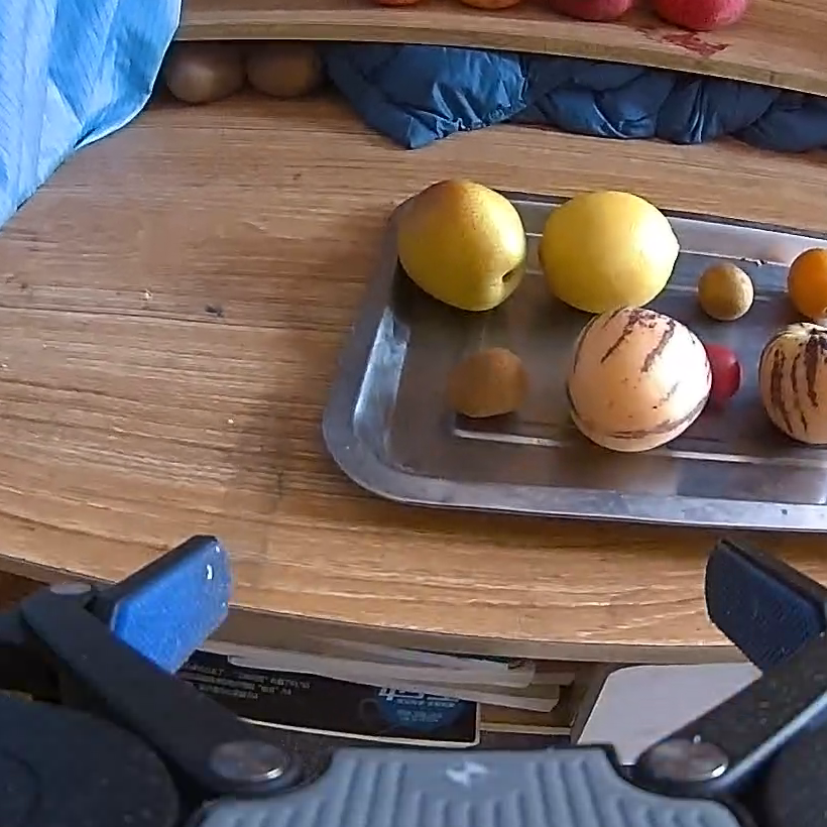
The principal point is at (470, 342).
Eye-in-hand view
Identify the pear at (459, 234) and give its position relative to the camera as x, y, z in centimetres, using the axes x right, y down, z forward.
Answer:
(-0.4, -5.2, 30.5)
